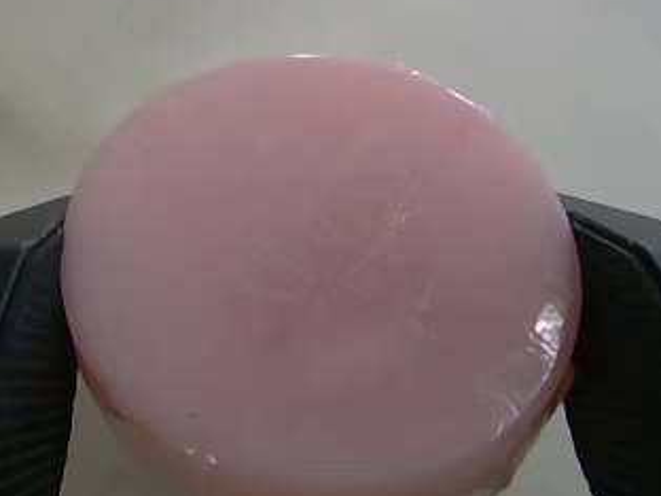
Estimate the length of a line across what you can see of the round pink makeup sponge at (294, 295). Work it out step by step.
Actual size ≈ 5.0 cm
Edges: (64, 295), (579, 295)
Size in the image = 579 − 64 = 515 px
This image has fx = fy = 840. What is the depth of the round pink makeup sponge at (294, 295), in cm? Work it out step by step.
Distance = focal length × actual size / size in the image = 840 × 5.0 / 515 = 8.2 cm
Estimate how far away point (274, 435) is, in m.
0.07
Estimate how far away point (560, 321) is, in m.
0.08
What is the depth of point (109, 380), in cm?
7.7
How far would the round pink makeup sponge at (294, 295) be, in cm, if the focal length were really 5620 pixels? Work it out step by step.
Distance = focal length × actual size / size in the image = 5620 × 5.0 / 515 = 54.6 cm
